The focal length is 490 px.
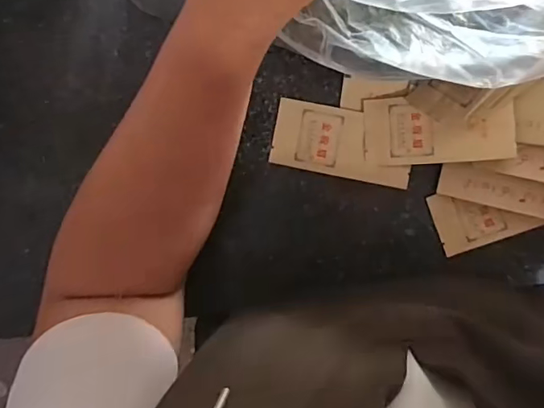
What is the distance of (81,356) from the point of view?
282 mm

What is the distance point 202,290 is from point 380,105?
19.7cm

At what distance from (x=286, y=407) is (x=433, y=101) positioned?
224mm

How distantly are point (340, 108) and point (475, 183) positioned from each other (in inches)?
4.76

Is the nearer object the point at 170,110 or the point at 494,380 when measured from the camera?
the point at 170,110

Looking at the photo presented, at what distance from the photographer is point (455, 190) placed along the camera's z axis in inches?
14.58

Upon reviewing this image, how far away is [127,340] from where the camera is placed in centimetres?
29.1

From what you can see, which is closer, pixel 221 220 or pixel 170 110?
pixel 170 110

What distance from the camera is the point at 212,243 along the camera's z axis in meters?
0.396

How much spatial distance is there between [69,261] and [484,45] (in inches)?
10.23

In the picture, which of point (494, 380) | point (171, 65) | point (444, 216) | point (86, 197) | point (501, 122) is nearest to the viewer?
point (171, 65)

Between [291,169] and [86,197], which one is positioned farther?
[291,169]

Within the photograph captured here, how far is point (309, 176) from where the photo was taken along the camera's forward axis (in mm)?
386

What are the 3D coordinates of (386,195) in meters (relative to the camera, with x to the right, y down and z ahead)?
(0.093, -0.007, 0.381)

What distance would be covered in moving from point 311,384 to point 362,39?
187 mm

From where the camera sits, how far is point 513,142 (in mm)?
323

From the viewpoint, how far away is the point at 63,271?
310 millimetres

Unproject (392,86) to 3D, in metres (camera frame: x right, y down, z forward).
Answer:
(0.096, -0.092, 0.365)

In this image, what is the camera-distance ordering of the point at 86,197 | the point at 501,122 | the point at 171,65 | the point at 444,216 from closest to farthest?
the point at 171,65, the point at 86,197, the point at 501,122, the point at 444,216

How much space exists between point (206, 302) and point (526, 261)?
0.839 feet

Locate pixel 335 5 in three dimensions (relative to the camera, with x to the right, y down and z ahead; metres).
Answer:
(0.036, -0.110, 0.257)

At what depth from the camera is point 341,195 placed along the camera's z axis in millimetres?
384

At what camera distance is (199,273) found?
0.395 metres
